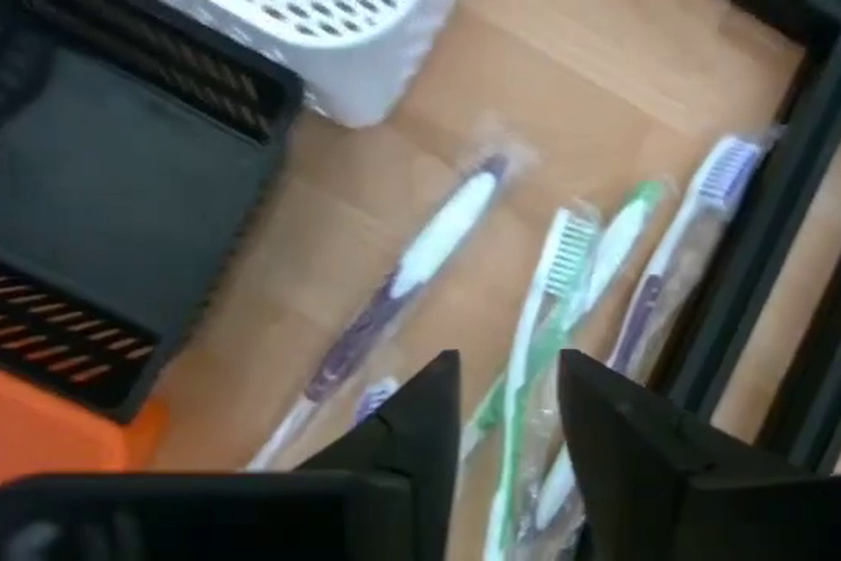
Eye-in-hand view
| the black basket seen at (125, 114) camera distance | 0.185 metres. |
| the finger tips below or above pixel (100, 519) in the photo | Above. |
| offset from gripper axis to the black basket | Left: 0.135 metres and up: 0.049 metres. |
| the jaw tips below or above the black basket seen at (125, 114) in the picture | Below. |
